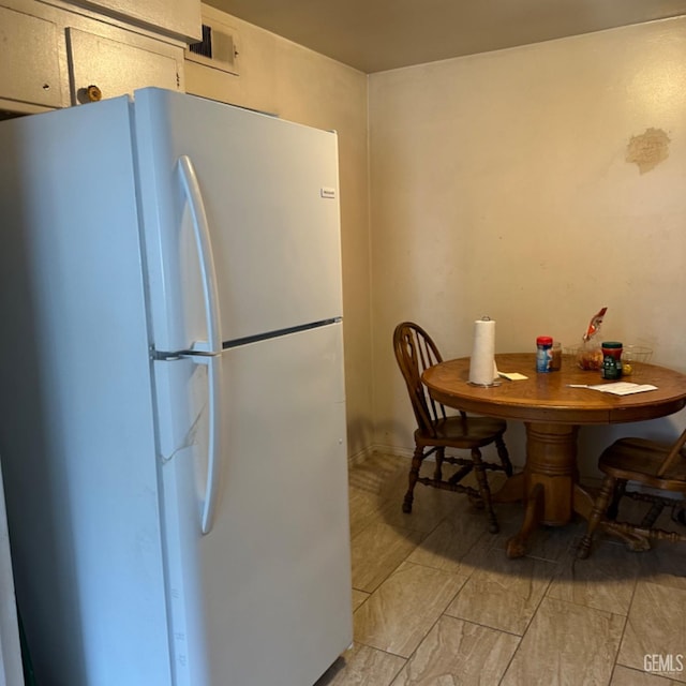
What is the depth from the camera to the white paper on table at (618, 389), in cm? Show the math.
Edge pixels: (588, 386), (654, 390)
Real size across the view: about 27.5 cm
Size in the image = sqrt((654 - 588)^2 + (390 - 386)^2) = 66 px
Focal length: about 620 px
Distance = focal length * real size / size in the image = 620 * 27.5 / 66 = 258.3 cm
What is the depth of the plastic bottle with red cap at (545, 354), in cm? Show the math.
Edge pixels: (544, 335), (544, 373)
Real size across the view: about 17.4 cm
Size in the image = 373 - 335 = 38 px
Distance = focal length * real size / size in the image = 620 * 17.4 / 38 = 283.9 cm
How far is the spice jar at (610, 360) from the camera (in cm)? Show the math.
Edge pixels: (611, 341), (611, 380)
Real size across the view: about 17.4 cm
Size in the image = 380 - 341 = 39 px
Distance = focal length * real size / size in the image = 620 * 17.4 / 39 = 276.6 cm
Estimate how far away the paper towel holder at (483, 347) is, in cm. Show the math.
Edge pixels: (483, 318), (483, 386)
Real size across the view: about 29.6 cm
Size in the image = 386 - 318 = 68 px
Distance = focal length * real size / size in the image = 620 * 29.6 / 68 = 269.9 cm
